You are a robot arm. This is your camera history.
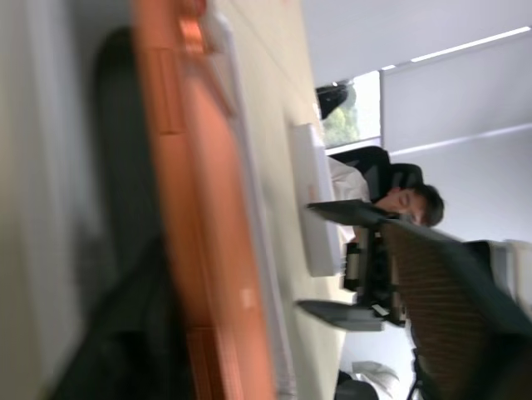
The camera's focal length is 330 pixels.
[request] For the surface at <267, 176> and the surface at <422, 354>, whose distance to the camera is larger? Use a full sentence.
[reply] For the surface at <267, 176> versus the surface at <422, 354>, the deeper object is the surface at <267, 176>.
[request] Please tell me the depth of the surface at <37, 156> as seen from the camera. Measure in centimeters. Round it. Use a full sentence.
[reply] From the viewpoint of this photo, the surface at <37, 156> is 8 centimeters away.
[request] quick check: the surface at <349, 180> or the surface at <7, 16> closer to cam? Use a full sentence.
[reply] Comparing how far the surface at <349, 180> and the surface at <7, 16> are from the camera, the nearer is the surface at <7, 16>.
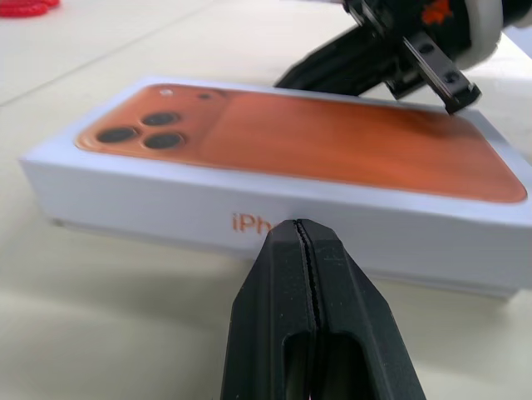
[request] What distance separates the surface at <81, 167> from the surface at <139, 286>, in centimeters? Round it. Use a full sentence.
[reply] The distance of the surface at <81, 167> from the surface at <139, 286> is about 4 centimeters.
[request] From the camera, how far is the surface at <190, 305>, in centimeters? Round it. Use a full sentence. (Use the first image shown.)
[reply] Looking through the camera, the surface at <190, 305> is about 7 centimeters away.
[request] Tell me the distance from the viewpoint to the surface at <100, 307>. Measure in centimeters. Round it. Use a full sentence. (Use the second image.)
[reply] Looking through the camera, the surface at <100, 307> is about 10 centimeters away.
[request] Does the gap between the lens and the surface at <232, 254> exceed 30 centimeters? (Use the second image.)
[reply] no
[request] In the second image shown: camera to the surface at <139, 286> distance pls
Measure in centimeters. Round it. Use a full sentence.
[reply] The surface at <139, 286> lies at roughly 11 centimeters from the camera.
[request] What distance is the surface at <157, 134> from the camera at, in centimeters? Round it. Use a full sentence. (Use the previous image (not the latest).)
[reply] The surface at <157, 134> is at a depth of 7 centimeters.
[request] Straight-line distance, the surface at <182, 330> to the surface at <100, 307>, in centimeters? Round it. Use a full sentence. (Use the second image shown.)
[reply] The real-world distance between the surface at <182, 330> and the surface at <100, 307> is approximately 3 centimeters.
